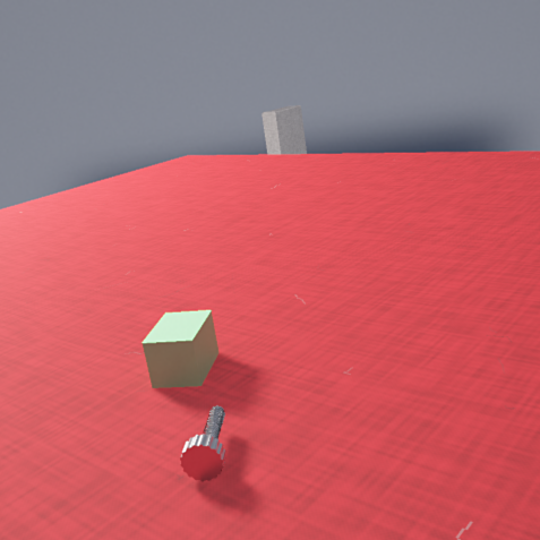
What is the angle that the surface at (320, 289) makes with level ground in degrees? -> 0
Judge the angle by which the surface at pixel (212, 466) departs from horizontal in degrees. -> 90
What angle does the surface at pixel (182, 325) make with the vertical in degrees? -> 90
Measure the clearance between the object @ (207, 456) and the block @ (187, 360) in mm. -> 37
